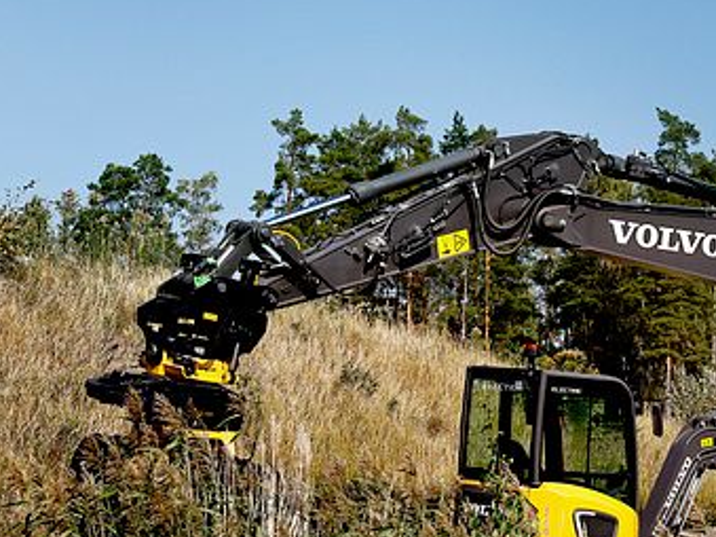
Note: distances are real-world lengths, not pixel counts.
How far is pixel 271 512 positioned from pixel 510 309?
4314 cm

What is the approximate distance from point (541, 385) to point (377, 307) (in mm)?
13848

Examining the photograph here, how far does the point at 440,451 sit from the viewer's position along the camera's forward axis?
15.4 meters

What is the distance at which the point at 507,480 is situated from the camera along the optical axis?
17.5 feet

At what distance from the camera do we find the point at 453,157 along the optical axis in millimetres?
9328

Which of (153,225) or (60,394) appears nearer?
(60,394)

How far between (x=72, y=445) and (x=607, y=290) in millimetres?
36643

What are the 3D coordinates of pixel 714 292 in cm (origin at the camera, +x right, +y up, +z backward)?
(1361, -92, -5014)

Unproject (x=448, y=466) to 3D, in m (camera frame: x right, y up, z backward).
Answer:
(1.01, -2.19, -14.72)

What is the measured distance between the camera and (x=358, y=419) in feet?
51.6

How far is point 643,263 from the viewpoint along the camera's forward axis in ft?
33.3

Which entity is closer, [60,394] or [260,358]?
[60,394]

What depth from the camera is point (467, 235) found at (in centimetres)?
954

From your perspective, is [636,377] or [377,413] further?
[636,377]

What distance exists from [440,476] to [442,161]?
4398mm

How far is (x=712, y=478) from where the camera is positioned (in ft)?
54.5

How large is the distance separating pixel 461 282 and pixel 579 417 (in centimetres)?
3984

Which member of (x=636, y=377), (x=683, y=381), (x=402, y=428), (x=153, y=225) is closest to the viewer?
(x=402, y=428)

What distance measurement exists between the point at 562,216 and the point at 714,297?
136 feet

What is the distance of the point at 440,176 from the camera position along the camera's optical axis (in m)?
9.35

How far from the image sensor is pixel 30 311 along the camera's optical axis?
49.1 ft

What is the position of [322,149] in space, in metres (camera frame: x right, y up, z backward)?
(-1.49, 5.04, -56.68)

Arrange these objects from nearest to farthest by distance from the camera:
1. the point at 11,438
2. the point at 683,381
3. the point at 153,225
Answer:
1. the point at 11,438
2. the point at 153,225
3. the point at 683,381
